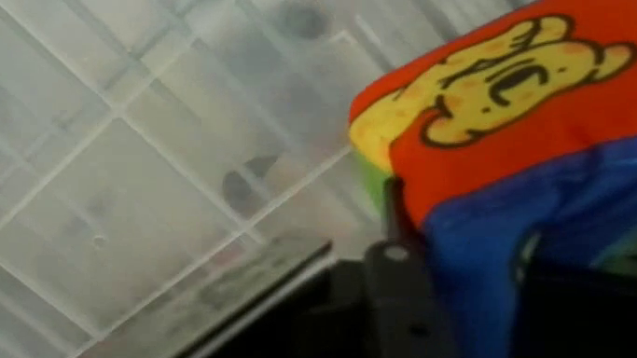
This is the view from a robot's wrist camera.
[request] Locate the cube with one point. Write skip for anything that's not in the picture.
[reply] <561, 90>
[request] How far into the scene is the surface at <380, 262>, counting from the camera (inches)? Leave out the unit.
[reply] 4.5
